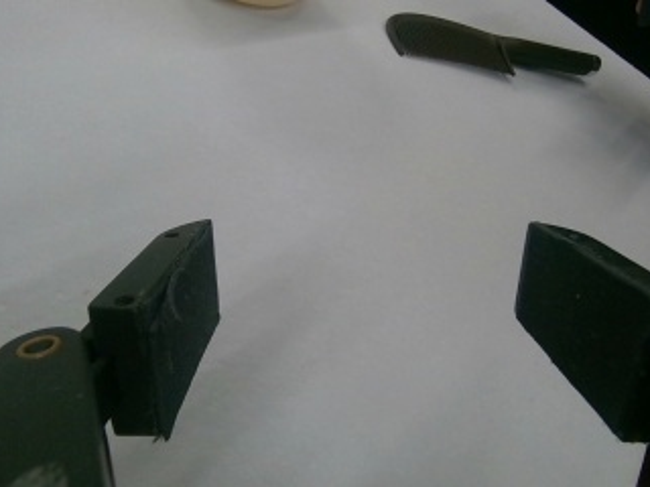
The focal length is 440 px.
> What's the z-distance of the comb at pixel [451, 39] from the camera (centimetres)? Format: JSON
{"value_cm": 34}
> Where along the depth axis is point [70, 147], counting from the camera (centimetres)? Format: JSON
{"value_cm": 17}
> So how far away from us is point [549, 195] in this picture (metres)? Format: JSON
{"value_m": 0.28}
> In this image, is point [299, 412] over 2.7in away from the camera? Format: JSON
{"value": true}
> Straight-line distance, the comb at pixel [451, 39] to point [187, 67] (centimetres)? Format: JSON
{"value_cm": 22}
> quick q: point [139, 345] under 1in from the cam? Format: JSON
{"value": false}
